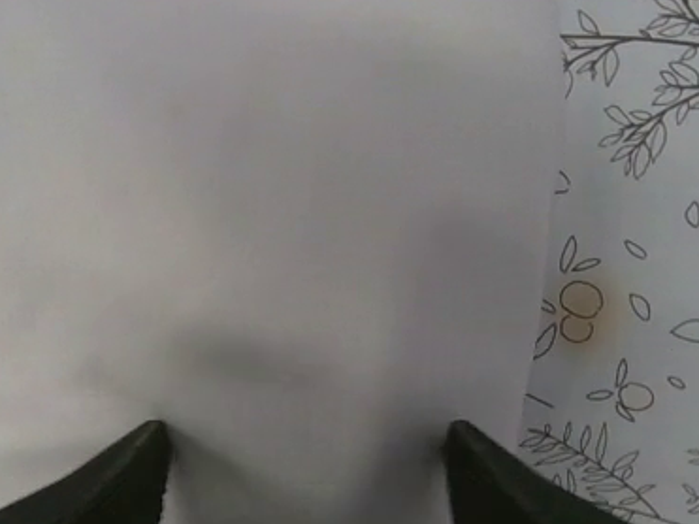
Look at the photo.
Q: Answer this for the image: the point at <49, 95> closer to the camera than the point at <455, 472>?
A: no
Q: Work out how far the point at <455, 472> is from the point at <40, 319>.
A: 9.3 cm
Q: please estimate depth for the point at <40, 319>
A: 15.7 cm
Q: Report the depth value at the point at <23, 334>.
A: 15.7 cm
Q: Depth reading at the point at <132, 61>?
A: 15.5 cm
